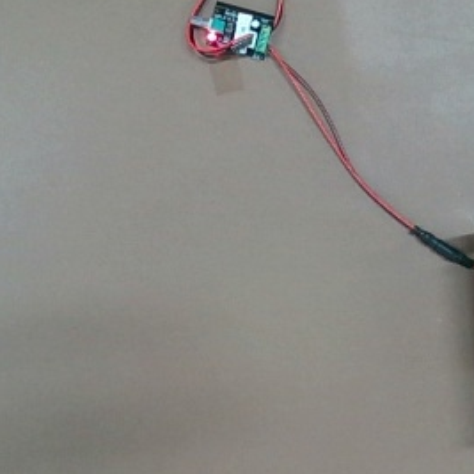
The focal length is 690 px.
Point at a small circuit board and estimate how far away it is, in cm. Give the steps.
Pixel: (233, 23)
Opposite edges: (210, 23), (268, 39)
Size in the image = √((268 − 210)² + (39 − 23)²) = 60 px
Actual size ≈ 4.8 cm
Distance = focal length × actual size ÷ size in the image = 690 × 4.8 ÷ 60 = 55.2 cm
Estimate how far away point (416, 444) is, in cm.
61.5
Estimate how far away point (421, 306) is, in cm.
59.4
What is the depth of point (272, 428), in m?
0.62
